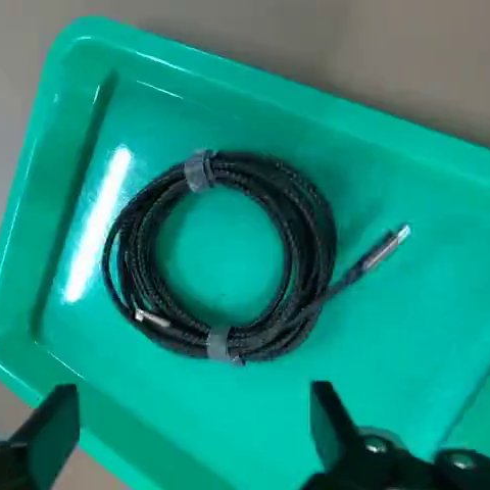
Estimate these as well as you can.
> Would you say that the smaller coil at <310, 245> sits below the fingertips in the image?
no
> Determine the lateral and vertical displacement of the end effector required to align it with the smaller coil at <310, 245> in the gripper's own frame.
2.2 inches to the right / 1.9 inches up
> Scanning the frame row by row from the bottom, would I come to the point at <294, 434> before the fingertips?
yes
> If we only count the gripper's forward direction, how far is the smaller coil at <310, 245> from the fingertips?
2.3 inches
